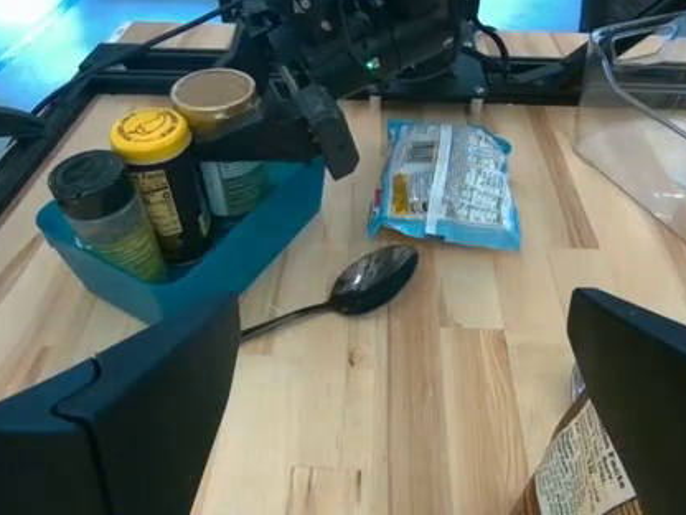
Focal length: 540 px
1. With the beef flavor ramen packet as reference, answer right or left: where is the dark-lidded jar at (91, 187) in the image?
left
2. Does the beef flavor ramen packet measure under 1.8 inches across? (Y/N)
N
